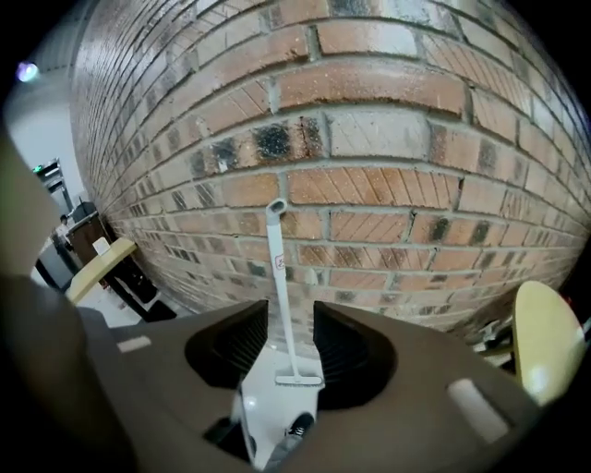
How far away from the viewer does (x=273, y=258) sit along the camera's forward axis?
0.753 feet

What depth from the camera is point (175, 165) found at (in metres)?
0.213

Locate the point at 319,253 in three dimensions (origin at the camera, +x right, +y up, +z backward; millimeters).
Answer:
(43, -34, -239)

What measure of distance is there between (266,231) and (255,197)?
6.3 centimetres

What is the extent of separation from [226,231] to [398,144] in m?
0.315

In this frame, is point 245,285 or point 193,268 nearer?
point 245,285

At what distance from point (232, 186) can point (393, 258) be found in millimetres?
293

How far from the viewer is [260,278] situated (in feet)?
1.078

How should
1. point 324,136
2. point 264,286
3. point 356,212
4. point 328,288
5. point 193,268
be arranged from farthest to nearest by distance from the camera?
point 193,268, point 264,286, point 328,288, point 356,212, point 324,136

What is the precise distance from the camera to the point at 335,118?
0.126 meters

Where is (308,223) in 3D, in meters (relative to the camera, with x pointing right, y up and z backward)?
(0.021, 0.017, -0.212)

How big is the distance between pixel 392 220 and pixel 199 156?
1.058 ft

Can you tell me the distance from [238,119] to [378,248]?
277mm

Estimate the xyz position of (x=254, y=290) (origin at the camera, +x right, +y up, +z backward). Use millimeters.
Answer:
(-115, -159, -370)

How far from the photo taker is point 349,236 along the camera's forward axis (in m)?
0.206

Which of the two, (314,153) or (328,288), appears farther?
(328,288)

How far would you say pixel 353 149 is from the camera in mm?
140

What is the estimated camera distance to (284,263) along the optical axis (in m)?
0.276

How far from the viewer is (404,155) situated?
0.125 meters

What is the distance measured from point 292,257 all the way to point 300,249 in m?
0.027

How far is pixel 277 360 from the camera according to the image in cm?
70.8

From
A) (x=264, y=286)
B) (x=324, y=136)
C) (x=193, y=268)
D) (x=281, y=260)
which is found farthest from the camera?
(x=193, y=268)

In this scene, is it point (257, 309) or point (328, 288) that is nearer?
point (257, 309)
